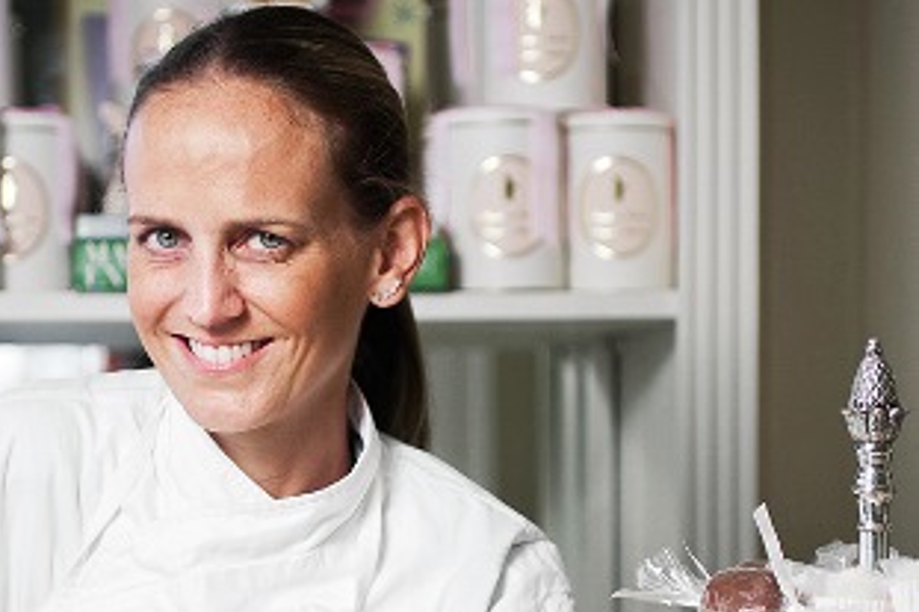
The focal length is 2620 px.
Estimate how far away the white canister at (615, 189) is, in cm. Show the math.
Edge pixels: (622, 107), (620, 292)
True size ≈ 17.0 cm
Size in the image = √((622 − 620)² + (292 − 107)²) = 185 px
Depth = focal length × true size ÷ size in the image = 2620 × 17.0 ÷ 185 = 240.8 cm
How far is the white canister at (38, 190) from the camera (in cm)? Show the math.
Edge pixels: (38, 109), (38, 294)
True size ≈ 17.1 cm
Size in the image = 294 − 109 = 185 px
Depth = focal length × true size ÷ size in the image = 2620 × 17.1 ÷ 185 = 242.2 cm
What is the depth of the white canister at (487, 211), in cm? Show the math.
Edge pixels: (495, 107), (495, 293)
True size ≈ 17.2 cm
Size in the image = 293 − 107 = 186 px
Depth = focal length × true size ÷ size in the image = 2620 × 17.2 ÷ 186 = 242.3 cm
